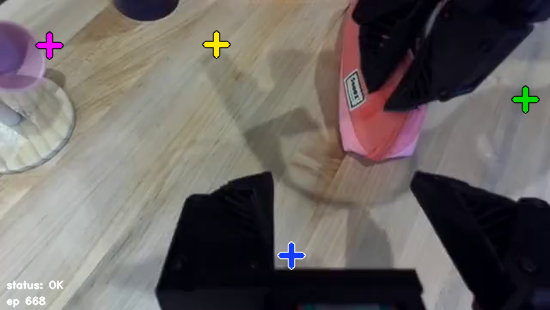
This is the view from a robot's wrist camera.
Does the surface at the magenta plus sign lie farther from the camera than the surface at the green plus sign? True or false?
False.
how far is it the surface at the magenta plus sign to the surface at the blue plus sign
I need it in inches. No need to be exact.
13 inches.
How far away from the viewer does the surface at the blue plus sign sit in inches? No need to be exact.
11 inches.
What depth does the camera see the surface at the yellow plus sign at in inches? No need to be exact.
14 inches.
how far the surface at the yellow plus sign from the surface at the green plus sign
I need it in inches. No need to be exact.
15 inches.
